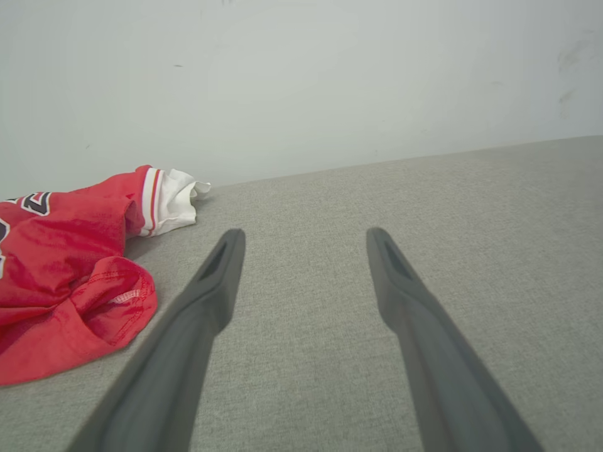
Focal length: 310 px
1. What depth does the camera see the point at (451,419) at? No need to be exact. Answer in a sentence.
The point at (451,419) sits about 5 cm away.
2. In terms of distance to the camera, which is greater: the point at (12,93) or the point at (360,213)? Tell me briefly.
The point at (12,93), by depth.
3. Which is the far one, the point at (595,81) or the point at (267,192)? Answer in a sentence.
The point at (595,81) is more distant.
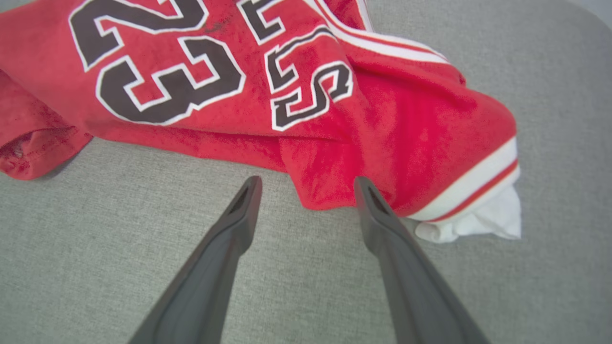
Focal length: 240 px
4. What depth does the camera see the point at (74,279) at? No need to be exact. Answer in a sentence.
The point at (74,279) sits about 15 cm away.
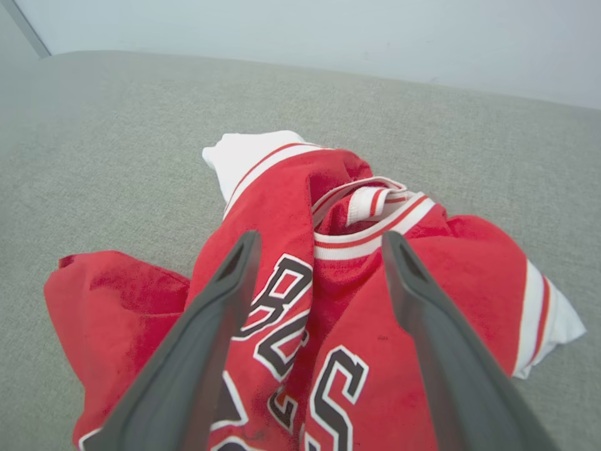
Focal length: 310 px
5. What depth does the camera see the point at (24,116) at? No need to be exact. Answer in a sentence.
The point at (24,116) sits about 41 cm away.
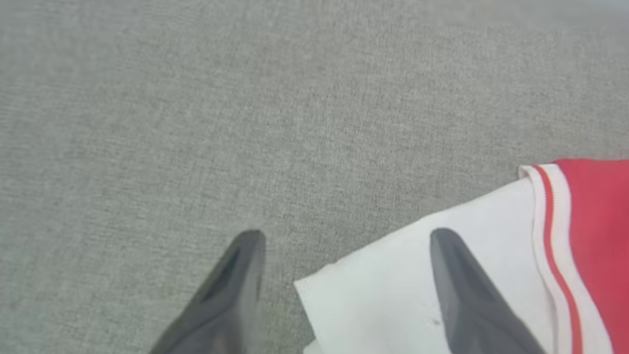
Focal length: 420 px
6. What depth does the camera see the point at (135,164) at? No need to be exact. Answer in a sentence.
The point at (135,164) sits about 19 cm away.
